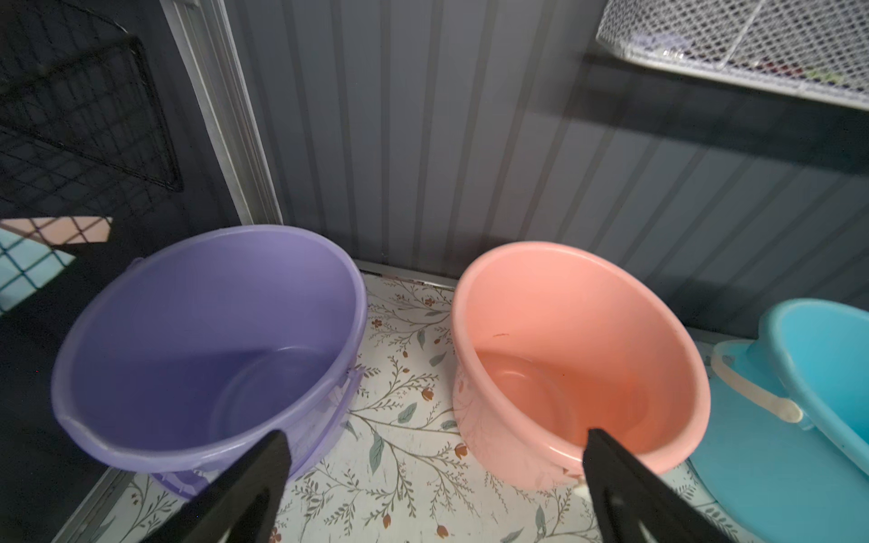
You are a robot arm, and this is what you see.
Which way is the purple bucket at (207, 330) from the fingertips, left or right, and how far?
A. 24 cm left
B. 24 cm right
A.

Determine the left-right offset of the pink bucket at (577, 339) from the fingertips.
A. 18 cm right
B. 18 cm left
A.

Distance from the jaw tips to the purple bucket at (207, 330) along the approach axis?
A. 11 cm
B. 37 cm
C. 20 cm
C.

Determine the axial distance between the fingertips and the pink bucket at (577, 339).
A. 14 cm
B. 24 cm
B.

